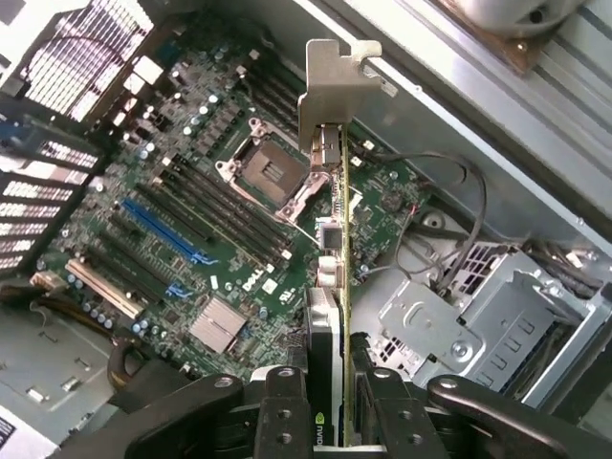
d_depth(point 588,92, point 26,392) (inches): 6.3
point 455,425 distance from lens (inches): 3.7
point 509,114 z-depth (inches): 16.4
depth to point 579,32 (inches): 16.4
estimated 3D distance, point 231,237 to point 509,114 (inches): 13.1
est. distance point 579,32 to point 26,392 (inches): 24.6
point 178,196 observed depth (inches): 14.5
